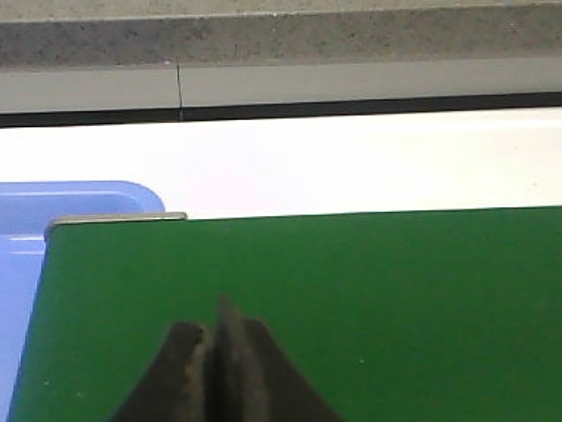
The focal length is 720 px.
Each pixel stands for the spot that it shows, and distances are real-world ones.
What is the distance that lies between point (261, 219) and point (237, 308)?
0.062 m

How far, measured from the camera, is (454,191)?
0.518 m

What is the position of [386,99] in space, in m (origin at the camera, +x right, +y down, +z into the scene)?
(0.084, -0.089, 0.593)

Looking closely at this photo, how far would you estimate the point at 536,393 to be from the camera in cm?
33.0

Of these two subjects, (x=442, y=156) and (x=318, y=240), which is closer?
(x=318, y=240)

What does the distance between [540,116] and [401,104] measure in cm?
10.3

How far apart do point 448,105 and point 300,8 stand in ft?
0.501

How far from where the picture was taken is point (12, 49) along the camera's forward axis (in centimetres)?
52.4

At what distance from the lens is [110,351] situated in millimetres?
339

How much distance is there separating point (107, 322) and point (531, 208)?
0.236 meters

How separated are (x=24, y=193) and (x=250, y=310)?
199 millimetres

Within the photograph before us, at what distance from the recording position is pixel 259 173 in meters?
0.532

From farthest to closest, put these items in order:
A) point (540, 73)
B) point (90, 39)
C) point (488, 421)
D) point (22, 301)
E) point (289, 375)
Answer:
point (540, 73) > point (90, 39) > point (22, 301) > point (488, 421) > point (289, 375)

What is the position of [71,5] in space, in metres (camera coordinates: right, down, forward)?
(-0.155, -0.153, 0.526)

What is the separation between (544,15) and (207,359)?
0.499m

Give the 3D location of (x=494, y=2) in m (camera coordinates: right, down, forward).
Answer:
(0.150, -0.148, 0.532)

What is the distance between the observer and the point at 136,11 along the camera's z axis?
20.46 inches

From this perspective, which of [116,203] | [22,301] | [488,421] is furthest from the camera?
[116,203]

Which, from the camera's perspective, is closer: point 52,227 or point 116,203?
point 52,227

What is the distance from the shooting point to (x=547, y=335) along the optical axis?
0.352m

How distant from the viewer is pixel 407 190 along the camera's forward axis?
1.700ft

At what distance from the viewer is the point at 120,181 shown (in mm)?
480

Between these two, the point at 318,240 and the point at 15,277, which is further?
the point at 15,277
